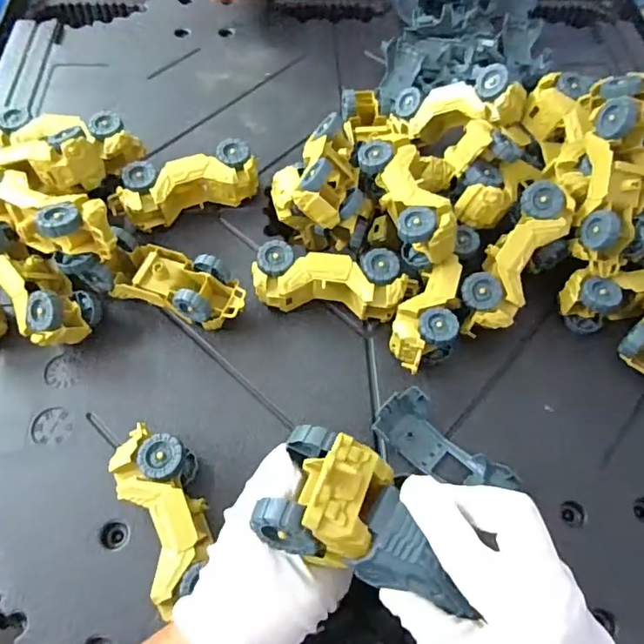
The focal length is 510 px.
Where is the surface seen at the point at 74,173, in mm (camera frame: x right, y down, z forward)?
(-263, -157, 541)

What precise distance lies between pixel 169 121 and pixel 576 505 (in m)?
0.67

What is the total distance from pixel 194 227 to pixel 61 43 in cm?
42.7

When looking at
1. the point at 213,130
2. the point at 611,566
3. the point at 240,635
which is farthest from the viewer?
the point at 213,130

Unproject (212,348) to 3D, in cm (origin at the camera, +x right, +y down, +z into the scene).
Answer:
(-11.7, 2.8, 54.5)

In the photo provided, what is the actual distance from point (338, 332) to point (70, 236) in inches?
11.29

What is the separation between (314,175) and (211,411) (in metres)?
0.26

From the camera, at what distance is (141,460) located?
17.11 inches

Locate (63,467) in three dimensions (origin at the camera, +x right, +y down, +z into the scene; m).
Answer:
(-0.245, 0.138, 0.484)

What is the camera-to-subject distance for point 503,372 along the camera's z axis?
543 mm

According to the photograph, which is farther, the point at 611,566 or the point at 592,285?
the point at 592,285

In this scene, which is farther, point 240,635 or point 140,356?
point 140,356

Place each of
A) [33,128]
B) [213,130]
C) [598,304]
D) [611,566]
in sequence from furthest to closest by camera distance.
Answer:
[213,130] → [33,128] → [598,304] → [611,566]

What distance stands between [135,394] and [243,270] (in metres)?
0.18

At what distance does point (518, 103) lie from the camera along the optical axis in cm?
59.0

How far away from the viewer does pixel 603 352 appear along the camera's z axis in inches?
21.66

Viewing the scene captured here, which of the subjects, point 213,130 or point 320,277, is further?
point 213,130

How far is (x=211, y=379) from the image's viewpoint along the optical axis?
0.53 meters

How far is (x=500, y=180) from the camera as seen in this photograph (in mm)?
544

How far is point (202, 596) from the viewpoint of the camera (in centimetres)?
27.3

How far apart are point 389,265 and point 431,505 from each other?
32.0 cm

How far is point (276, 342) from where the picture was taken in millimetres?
554

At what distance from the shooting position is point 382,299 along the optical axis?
1.729ft
